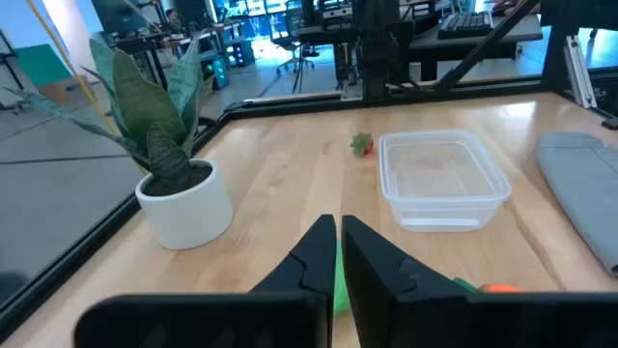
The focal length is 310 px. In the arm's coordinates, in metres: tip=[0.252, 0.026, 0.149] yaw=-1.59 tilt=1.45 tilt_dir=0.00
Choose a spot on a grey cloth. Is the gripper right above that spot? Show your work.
Grey cloth: pixel (575, 159)
Going straight down, the gripper lands: below the picture
Gap right in the picture ~ 0.307 m
Gap up in the picture ~ 0.271 m
Picture right, in the arm's axes = (cos(yaw), sin(yaw)) = (cos(-1.59), sin(-1.59)) = (-0.019, -1.000)
Picture up, in the arm's axes = (-sin(yaw), cos(yaw)) = (1.000, -0.019)
Move = gap right * picture right + gap up * picture up = 0.307 * (-0.019, -1.000) + 0.271 * (1.000, -0.019) = (0.265, -0.312) m
Target = tip + move = (0.252, 0.026) + (0.265, -0.312) = (0.517, -0.286) m
Length of the move = sqrt(0.265**2 + (-0.312)**2) = 0.409 m
Lined up (within 0.02 m)? 0.409 >= 0.02, so no
